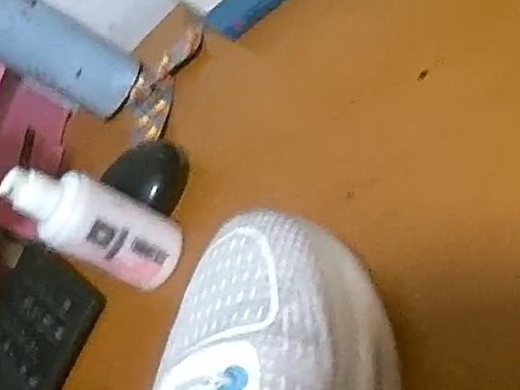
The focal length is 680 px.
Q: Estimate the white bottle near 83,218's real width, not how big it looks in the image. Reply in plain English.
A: The white bottle near 83,218 has a width of 1.7 inches.
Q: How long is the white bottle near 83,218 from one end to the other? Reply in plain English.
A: The longest visible dimension of the white bottle near 83,218 is 4.4 inches.
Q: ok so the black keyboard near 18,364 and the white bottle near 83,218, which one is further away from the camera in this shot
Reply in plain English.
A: Looking at the black keyboard near 18,364 and the white bottle near 83,218, the one further back is the black keyboard.
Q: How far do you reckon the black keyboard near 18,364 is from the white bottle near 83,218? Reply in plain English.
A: The real-world distance between the black keyboard near 18,364 and the white bottle near 83,218 is approximately 6.4 inches.
